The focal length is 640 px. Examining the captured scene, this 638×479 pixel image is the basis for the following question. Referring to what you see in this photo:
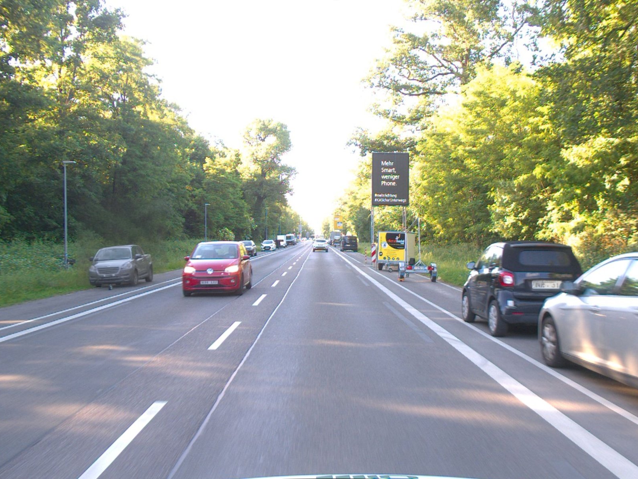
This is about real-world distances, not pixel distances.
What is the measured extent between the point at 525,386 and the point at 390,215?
219ft

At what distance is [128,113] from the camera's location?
162ft

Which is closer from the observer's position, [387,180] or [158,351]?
[158,351]

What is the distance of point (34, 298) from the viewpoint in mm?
18573

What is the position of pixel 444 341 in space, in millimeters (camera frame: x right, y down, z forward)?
(1920, 1492, 9808)

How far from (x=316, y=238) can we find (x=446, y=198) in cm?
3780

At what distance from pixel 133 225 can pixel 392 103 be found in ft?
124

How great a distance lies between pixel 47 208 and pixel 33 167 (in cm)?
800

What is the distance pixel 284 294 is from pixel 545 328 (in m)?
10.1

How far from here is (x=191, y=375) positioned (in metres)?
7.30

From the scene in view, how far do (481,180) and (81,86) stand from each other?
85.5 ft

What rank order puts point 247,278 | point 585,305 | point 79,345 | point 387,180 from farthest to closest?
point 387,180, point 247,278, point 79,345, point 585,305

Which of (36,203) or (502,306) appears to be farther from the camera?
(36,203)

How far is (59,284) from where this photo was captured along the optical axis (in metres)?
21.9

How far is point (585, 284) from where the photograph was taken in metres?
7.49

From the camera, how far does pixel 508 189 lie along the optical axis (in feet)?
106

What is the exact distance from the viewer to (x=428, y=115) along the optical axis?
5680cm

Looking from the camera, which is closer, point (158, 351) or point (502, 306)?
point (158, 351)

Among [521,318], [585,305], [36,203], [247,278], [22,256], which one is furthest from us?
[36,203]

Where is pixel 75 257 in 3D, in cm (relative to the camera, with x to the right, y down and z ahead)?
(-1292, 91, 3449)

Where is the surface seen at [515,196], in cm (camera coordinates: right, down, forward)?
(970, -203, 3160)

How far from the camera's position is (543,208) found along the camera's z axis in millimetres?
36226

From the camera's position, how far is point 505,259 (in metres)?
11.0
